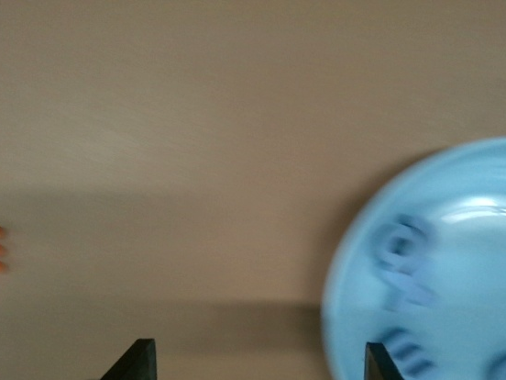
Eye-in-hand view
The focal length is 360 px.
Input: What distance along the pointing axis separates the jaws from the blue plate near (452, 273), in mm? No need to be exact. Digits only.
Output: 54
Input: Give the vertical distance between the gripper's pointing direction and the blue plate in the hand-mounted camera view. (Unit: mm) No need to be exact. Digits only. Positive means up.
Output: +28
Input: Do we move right or left to line up with the blue plate?
Output: right
